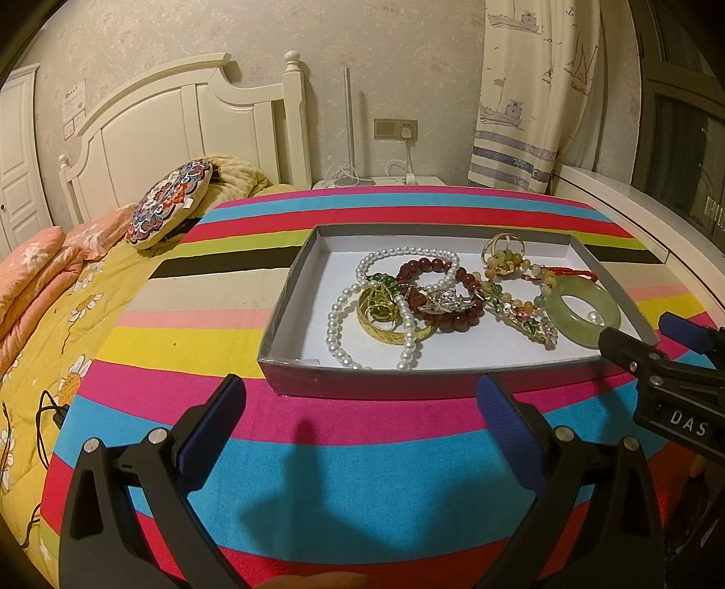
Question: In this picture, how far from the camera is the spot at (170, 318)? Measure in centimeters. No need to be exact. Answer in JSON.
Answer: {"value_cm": 22}

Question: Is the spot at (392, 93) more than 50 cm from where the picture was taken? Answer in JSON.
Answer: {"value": true}

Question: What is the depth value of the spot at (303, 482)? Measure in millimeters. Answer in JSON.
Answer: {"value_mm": 115}

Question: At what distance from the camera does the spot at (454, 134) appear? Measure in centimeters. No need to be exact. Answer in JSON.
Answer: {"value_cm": 97}

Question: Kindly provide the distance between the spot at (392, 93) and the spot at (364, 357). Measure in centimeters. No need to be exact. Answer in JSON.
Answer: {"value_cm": 109}

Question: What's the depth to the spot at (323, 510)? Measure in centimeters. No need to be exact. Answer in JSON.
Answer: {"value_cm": 10}

